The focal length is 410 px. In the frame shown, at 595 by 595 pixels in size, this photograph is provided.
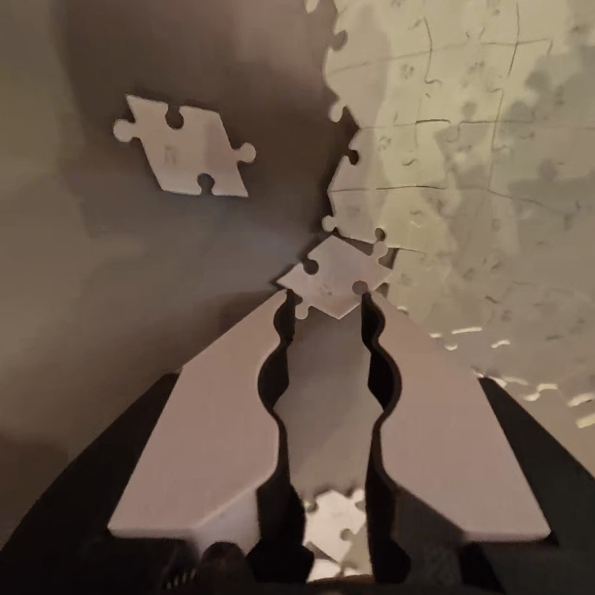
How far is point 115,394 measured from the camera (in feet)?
0.451

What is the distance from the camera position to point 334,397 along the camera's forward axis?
16.5 centimetres

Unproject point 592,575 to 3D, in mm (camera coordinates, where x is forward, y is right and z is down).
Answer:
(51, 42, 39)

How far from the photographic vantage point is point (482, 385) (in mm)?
87

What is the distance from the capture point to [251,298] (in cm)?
15.2

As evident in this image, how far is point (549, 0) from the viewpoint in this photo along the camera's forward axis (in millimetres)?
126

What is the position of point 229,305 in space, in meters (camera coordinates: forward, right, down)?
(0.149, -0.023, 0.004)

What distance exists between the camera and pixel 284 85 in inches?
6.04

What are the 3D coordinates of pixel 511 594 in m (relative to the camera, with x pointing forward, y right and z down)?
(0.049, 0.029, 0.040)

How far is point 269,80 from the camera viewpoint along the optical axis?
15.1 centimetres

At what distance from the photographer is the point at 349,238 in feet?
0.535

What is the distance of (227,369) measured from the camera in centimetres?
9.6
